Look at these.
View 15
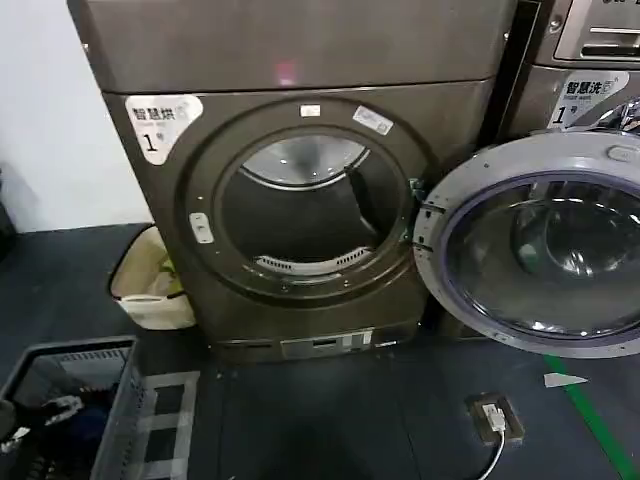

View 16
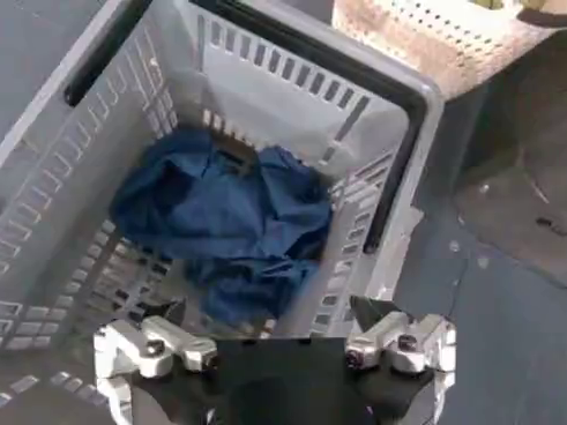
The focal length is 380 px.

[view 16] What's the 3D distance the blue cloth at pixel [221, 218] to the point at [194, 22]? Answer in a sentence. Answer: It comes to 217 mm.
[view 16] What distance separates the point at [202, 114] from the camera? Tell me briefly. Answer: About 508 mm from the camera.
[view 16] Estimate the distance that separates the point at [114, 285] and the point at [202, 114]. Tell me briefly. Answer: About 250 mm apart.
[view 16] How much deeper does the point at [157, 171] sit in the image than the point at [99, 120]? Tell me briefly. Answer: Around 105 mm deeper.
